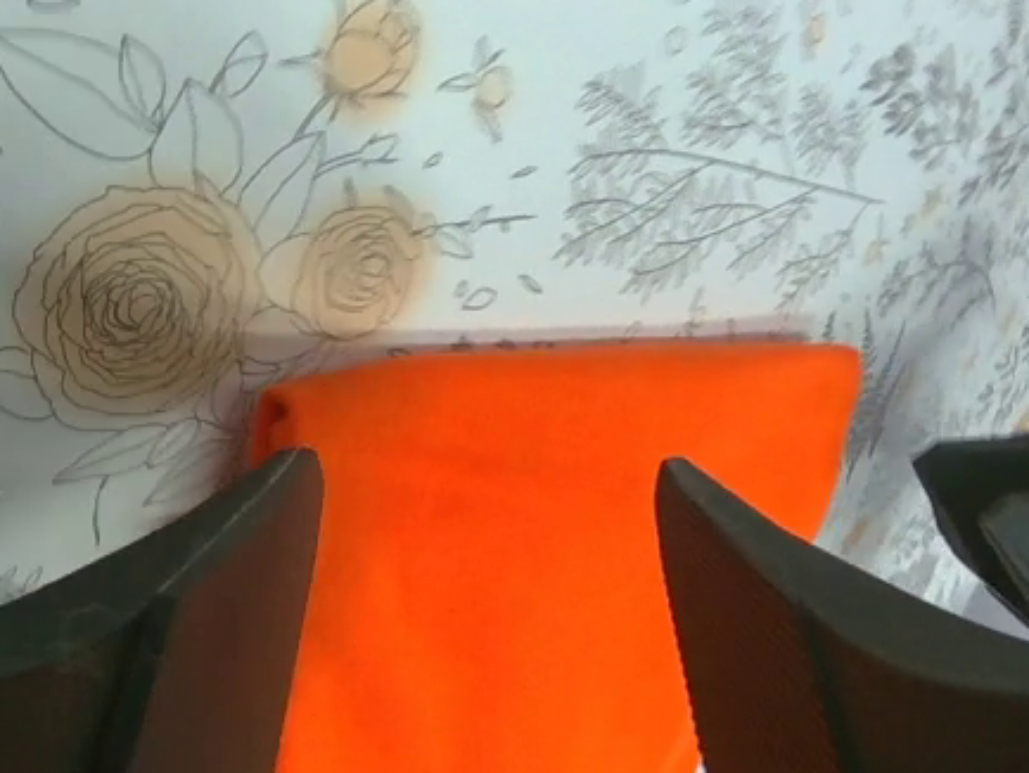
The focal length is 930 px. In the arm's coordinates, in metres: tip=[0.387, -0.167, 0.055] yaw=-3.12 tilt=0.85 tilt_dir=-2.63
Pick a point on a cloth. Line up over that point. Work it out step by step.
Cloth: pixel (489, 745)
Where the gripper would land: (356, 401)
Offset right in the image ~ 0.019 m
Offset up in the image ~ -0.098 m
Image right, in the arm's axes = (cos(yaw), sin(yaw)) = (cos(-3.12), sin(-3.12)) = (-1.000, -0.022)
Image up, in the arm's axes = (-sin(yaw), cos(yaw)) = (0.022, -1.000)
Move = offset right * image right + offset up * image up = 0.019 * (-1.000, -0.022) + (-0.098) * (0.022, -1.000) = (-0.021, 0.098) m
Target = tip + move = (0.387, -0.167) + (-0.021, 0.098) = (0.366, -0.069) m
Distance to move = sqrt((-0.021)**2 + 0.098**2) = 0.100 m
Lined up before the move (within 0.02 m)? 0.100 >= 0.02, so no
